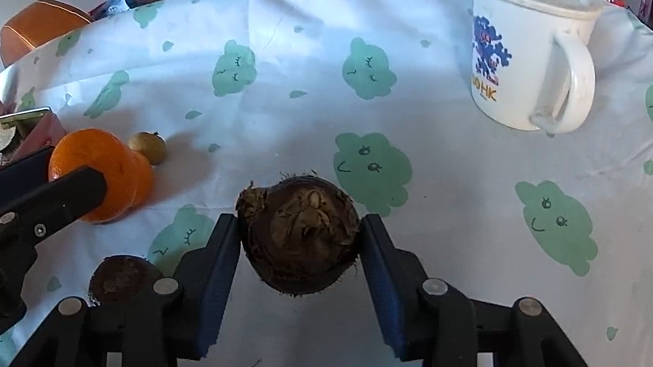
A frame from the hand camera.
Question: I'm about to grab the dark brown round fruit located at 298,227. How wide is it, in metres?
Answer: 0.040 metres.

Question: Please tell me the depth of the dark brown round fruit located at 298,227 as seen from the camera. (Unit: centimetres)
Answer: 10.4 centimetres.

